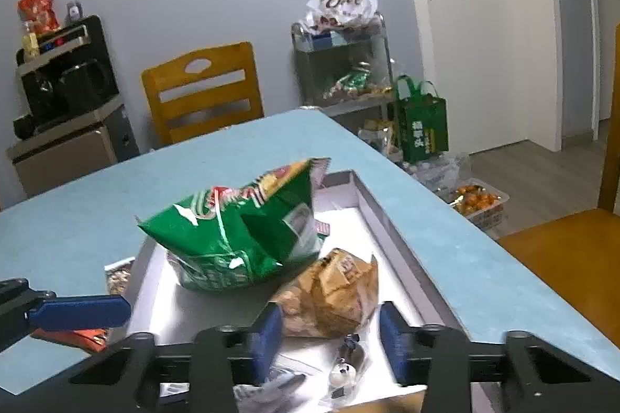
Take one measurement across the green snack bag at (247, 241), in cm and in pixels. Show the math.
Actual size ≈ 6.4 cm
Edge pixels: (231, 187), (259, 281)
Size in pixels = √((259 − 231)² + (281 − 187)²) = 98 px
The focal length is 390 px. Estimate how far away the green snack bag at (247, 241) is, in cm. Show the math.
Depth = focal length × actual size ÷ size in pixels = 390 × 6.4 ÷ 98 = 25.5 cm
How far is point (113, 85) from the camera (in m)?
1.329
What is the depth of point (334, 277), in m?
0.211
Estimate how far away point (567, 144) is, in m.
2.262
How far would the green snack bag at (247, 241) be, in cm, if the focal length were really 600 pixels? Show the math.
Depth = focal length × actual size ÷ size in pixels = 600 × 6.4 ÷ 98 = 39.2 cm
